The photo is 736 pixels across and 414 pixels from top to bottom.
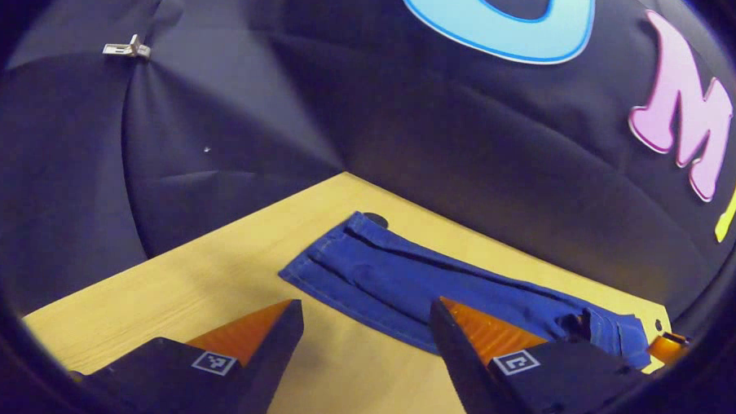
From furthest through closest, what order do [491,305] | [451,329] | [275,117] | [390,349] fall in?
1. [275,117]
2. [491,305]
3. [390,349]
4. [451,329]

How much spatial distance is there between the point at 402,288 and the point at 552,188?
29.7 centimetres

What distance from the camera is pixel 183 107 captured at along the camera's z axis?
1.185 ft

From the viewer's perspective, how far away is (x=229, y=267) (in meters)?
0.255

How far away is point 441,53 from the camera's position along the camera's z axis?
0.293m

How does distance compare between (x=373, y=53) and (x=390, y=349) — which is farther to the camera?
(x=373, y=53)

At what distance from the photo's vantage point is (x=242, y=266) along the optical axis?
0.864 ft

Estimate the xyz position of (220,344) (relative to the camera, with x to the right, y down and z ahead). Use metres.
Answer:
(-0.063, 0.070, 0.086)

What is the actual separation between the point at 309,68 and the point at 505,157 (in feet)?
1.220

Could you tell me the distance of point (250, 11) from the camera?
0.988 feet

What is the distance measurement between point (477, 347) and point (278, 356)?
3.44 inches

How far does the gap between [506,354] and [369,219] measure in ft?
1.075

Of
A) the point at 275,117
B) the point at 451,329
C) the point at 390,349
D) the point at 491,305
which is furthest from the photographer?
the point at 275,117

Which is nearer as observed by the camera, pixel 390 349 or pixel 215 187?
pixel 390 349

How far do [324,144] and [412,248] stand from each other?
0.286 meters

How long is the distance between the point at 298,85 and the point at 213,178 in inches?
10.87

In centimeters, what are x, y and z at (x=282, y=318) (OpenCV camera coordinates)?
(-4.5, 6.8, 12.2)

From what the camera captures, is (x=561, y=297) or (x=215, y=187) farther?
(x=215, y=187)

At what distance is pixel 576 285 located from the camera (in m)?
0.371

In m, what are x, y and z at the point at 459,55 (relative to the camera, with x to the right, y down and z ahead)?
(0.127, -0.233, 0.284)

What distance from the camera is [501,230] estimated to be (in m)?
0.445

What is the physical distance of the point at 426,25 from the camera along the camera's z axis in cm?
27.0

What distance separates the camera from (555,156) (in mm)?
316
